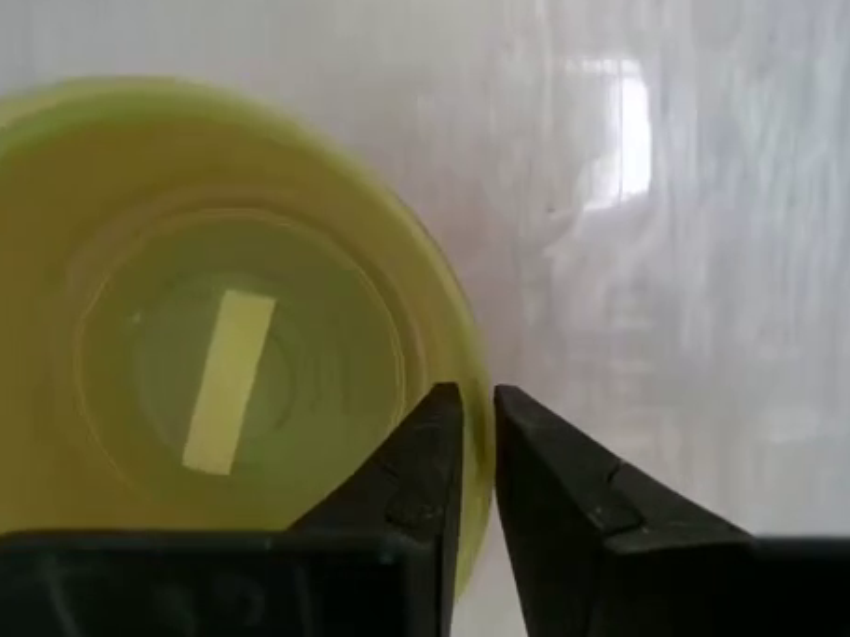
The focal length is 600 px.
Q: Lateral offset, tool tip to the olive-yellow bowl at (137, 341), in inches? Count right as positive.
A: -3.0
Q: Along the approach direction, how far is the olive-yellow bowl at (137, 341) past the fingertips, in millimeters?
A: 33
